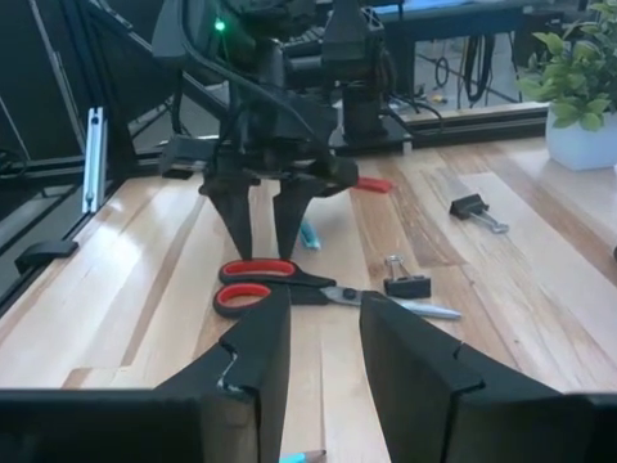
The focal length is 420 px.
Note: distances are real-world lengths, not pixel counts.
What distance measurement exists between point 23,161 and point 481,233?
681 mm

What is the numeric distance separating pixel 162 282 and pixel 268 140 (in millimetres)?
158

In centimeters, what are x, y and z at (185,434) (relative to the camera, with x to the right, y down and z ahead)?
(-1.1, 1.8, 3.6)

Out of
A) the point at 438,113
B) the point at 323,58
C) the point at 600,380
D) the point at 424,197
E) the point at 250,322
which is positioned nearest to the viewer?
the point at 250,322

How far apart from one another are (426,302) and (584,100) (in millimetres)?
285

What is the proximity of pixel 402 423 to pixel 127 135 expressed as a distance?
60.7 cm

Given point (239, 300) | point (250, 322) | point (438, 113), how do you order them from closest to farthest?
1. point (250, 322)
2. point (239, 300)
3. point (438, 113)

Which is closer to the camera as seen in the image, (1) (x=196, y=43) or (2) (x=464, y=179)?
(1) (x=196, y=43)

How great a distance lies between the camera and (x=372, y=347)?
0.311 feet

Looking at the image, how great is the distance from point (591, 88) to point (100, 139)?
0.578 meters

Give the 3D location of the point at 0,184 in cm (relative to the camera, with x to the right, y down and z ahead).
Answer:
(-47.6, -7.3, 61.9)

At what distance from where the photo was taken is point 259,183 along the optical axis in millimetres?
382

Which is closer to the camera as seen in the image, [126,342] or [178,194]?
[126,342]

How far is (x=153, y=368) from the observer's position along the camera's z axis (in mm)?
283

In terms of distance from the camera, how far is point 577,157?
19.05 inches

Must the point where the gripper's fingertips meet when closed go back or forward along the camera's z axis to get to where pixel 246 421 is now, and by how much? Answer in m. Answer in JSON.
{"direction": "back", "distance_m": 0.059}

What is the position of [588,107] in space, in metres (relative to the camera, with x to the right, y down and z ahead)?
(0.276, -0.123, 0.425)

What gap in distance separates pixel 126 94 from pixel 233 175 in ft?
1.057

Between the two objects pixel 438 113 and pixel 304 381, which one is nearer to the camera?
pixel 304 381

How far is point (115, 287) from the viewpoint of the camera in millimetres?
372

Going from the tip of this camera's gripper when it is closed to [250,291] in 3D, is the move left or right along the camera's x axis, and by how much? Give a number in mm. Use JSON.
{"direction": "left", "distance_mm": 53}

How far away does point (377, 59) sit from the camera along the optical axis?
538mm

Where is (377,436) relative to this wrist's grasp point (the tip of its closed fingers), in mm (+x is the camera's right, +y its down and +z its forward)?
(32, 93, 119)

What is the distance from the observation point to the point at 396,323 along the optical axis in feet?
0.280

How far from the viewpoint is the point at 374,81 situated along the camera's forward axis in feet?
1.836

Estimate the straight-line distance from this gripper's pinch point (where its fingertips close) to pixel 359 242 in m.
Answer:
0.296

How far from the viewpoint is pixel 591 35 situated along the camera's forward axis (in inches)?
17.39
